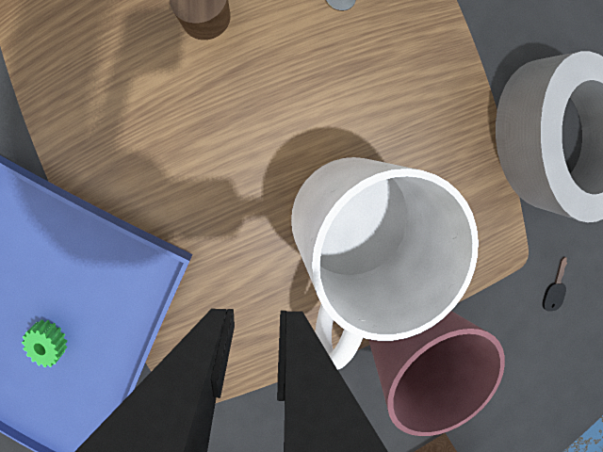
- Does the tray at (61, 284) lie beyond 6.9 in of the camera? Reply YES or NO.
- YES
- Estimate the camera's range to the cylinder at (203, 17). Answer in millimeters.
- around 167 mm
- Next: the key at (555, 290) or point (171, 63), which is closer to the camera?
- point (171, 63)
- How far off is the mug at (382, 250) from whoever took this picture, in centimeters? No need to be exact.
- around 24 cm
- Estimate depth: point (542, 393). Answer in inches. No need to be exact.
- around 12 in
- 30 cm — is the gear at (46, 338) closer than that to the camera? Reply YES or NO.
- YES
